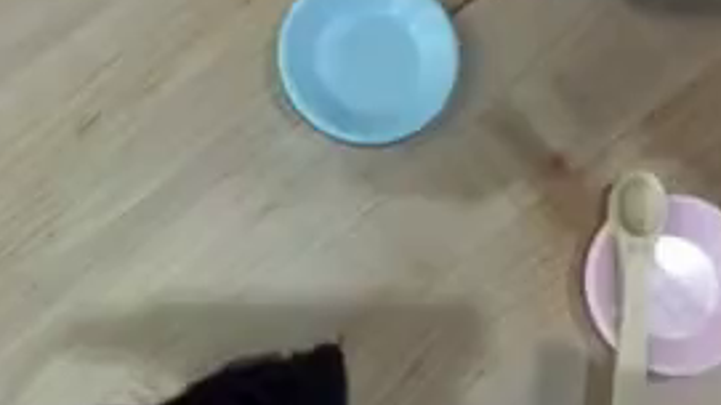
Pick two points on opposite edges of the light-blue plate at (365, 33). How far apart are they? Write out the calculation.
True span ≈ 7.9 cm
Edge pixels: (278, 57), (458, 57)
Apparent span = 458 - 278 = 180 px
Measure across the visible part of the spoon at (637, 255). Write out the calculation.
True span ≈ 10.0 cm
Edge pixels: (637, 174), (637, 403)
Apparent span = 403 - 174 = 229 px
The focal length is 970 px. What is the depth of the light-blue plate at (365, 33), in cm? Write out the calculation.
Distance = focal length * true span / apparent span = 970 * 7.9 / 180 = 42.6 cm
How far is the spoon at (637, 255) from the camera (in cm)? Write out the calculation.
Distance = focal length * true span / apparent span = 970 * 10.0 / 229 = 42.4 cm
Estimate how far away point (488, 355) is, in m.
0.422
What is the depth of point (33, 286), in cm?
40.9
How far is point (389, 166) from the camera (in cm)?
42.9
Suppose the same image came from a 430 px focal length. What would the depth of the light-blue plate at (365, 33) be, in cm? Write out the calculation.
Distance = focal length * true span / apparent span = 430 * 7.9 / 180 = 18.9 cm
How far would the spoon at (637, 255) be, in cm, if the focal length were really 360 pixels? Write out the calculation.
Distance = focal length * true span / apparent span = 360 * 10.0 / 229 = 15.7 cm
